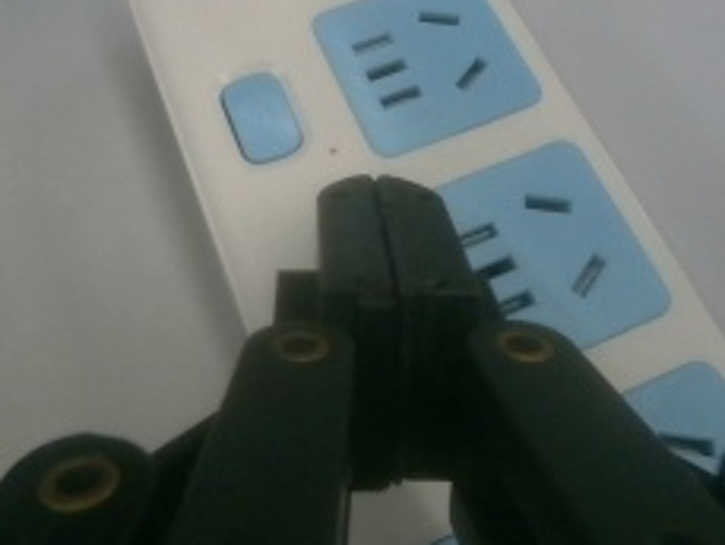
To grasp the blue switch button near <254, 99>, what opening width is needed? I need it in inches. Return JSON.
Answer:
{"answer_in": 0.5}
